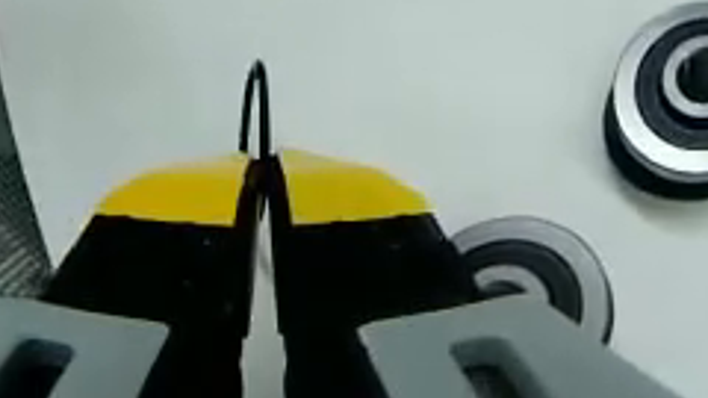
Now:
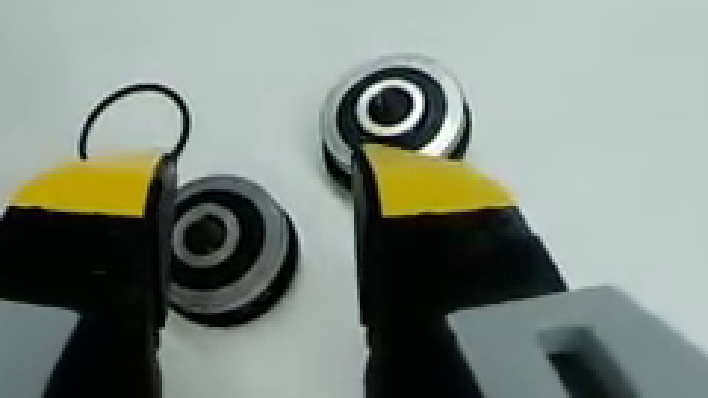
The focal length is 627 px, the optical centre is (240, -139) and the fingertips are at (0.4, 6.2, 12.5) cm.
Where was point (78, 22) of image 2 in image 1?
[168, 20]
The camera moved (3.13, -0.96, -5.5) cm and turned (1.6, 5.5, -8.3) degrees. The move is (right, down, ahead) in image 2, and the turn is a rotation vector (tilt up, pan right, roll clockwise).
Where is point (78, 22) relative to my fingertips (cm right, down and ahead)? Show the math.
Same point in image 1: (168, 20)
Lens distortion: too large to triangulate
Depth by eye: about 26.7 cm
Right of the camera: about -7.2 cm
Down from the camera: about 7.2 cm
From the fingertips = (right, down, depth) - fingertips = (-7.2, 7.2, 26.7) - (0.4, 6.2, 12.5) = (-7.6, 1.0, 14.2) cm
Between the fingers? no
